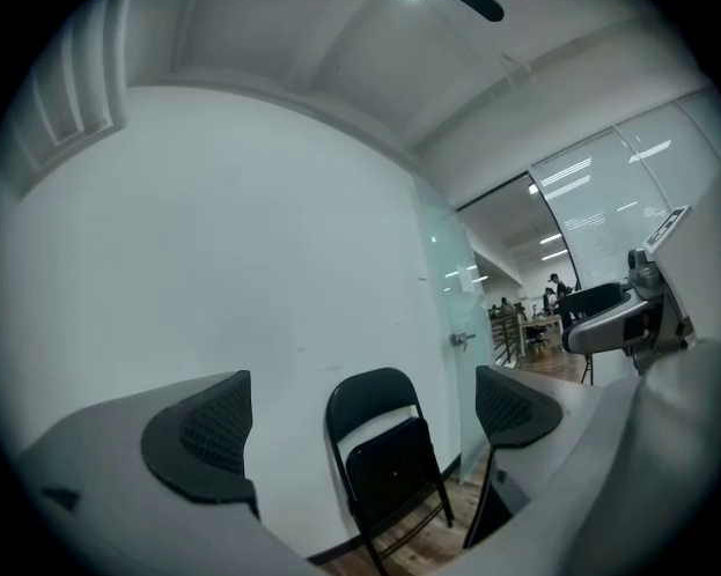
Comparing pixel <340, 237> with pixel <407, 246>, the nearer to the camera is pixel <340, 237>.
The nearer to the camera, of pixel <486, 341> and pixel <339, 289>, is pixel <339, 289>.
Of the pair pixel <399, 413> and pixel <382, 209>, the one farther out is pixel <382, 209>.
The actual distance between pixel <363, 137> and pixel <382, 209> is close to 123cm.
